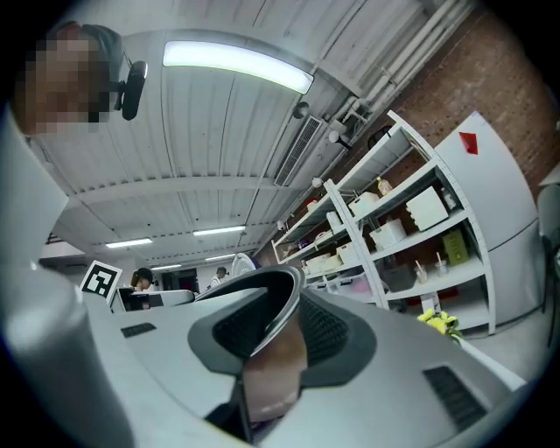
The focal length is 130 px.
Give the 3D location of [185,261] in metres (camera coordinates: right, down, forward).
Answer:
(-3.716, 1.391, 4.306)

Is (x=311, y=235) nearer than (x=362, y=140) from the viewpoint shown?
No

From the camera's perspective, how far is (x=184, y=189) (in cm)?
167.8

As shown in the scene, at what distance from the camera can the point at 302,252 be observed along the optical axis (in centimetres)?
205.4

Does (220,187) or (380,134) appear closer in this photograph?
(380,134)

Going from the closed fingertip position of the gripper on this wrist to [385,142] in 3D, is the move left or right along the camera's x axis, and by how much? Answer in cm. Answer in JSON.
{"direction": "right", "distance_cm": 88.2}

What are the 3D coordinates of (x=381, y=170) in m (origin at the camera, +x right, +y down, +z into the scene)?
(1.204, -0.667, 1.321)

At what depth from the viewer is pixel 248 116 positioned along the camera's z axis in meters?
1.283

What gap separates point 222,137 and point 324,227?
2.163m

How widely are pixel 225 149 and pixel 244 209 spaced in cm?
165.8

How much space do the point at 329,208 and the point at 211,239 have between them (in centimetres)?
369.4

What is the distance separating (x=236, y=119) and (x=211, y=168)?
0.835 metres

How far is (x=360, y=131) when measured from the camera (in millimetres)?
1454

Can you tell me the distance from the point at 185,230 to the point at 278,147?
302.0cm

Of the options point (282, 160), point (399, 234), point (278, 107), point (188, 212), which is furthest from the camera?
point (188, 212)

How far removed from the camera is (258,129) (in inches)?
58.29

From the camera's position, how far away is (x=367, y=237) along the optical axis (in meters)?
1.677

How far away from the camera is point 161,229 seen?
254.0cm

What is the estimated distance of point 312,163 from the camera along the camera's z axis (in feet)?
6.281

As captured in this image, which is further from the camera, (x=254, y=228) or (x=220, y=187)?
(x=254, y=228)

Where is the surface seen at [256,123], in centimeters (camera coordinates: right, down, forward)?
(-32.6, -126.2, 139.6)

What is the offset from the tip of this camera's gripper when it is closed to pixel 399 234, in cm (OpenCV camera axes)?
(114.5, 3.6, 93.8)

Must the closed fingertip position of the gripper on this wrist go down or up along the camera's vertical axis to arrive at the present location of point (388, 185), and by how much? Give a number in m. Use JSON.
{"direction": "up", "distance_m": 0.406}

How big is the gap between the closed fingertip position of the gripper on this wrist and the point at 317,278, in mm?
2122

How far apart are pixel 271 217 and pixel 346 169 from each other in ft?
8.415

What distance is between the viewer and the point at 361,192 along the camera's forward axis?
5.478 ft

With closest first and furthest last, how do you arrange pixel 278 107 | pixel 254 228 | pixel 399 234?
pixel 399 234 → pixel 278 107 → pixel 254 228
